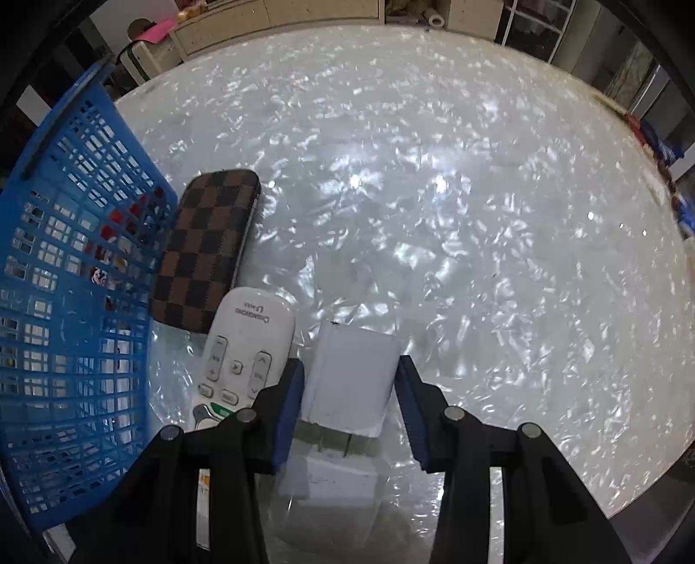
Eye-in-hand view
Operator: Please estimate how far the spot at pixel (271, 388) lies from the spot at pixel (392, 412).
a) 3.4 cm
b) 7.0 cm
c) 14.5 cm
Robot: b
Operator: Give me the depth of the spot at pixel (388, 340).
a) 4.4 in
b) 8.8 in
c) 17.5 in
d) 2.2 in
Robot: a
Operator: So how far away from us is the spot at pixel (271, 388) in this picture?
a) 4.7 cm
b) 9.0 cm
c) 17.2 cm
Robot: b
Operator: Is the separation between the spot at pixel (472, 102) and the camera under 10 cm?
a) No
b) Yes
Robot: a
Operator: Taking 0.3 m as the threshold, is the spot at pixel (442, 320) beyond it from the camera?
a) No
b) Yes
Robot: a
